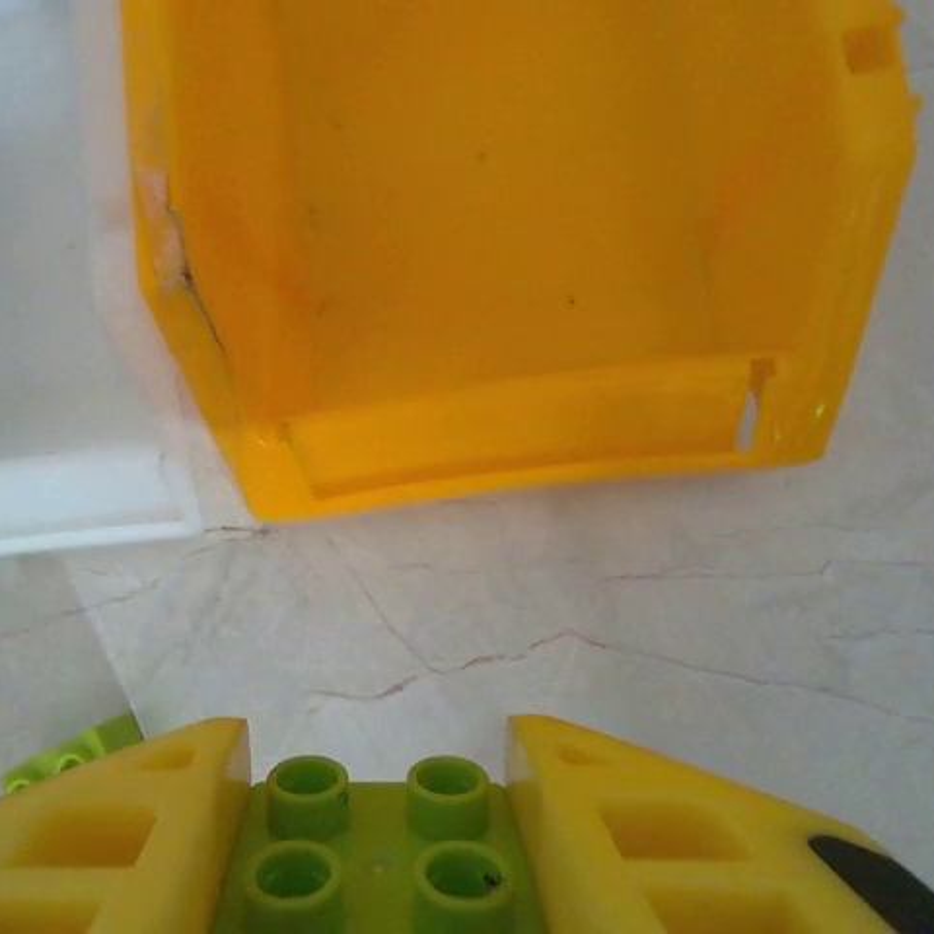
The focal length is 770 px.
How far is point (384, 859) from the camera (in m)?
0.082
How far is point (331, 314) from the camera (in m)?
0.202
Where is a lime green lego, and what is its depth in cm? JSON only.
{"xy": [421, 855], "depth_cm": 7.7}
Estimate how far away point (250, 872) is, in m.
0.072
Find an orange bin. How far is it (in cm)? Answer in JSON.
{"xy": [469, 244], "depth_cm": 19.6}
